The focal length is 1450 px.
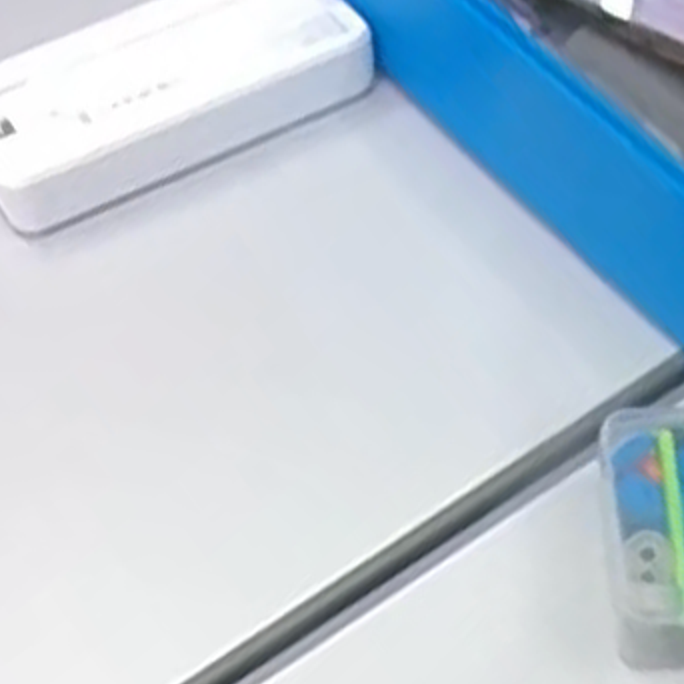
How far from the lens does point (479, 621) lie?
1.314ft

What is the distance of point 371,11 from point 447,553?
0.21 m

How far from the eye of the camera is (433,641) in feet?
1.30

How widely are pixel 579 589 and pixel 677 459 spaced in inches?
1.80

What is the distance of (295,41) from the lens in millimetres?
523

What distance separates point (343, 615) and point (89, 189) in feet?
0.62

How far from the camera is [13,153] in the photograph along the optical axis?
49.9 centimetres

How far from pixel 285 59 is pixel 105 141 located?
0.07 m

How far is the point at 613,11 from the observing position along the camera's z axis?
0.47 m

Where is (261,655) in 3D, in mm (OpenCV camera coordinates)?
(-23, 87, 396)

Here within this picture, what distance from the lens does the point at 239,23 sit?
52.9 centimetres

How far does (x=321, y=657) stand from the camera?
1.301ft

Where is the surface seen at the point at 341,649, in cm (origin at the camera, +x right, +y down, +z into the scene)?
(0.0, 8.5, 39.8)

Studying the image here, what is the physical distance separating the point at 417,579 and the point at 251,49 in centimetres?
21.1

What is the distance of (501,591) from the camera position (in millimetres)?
405

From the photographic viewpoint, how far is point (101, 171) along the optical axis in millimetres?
506

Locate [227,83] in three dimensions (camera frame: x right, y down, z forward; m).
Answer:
(-0.041, -0.091, 0.515)

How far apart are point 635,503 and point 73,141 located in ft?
0.77
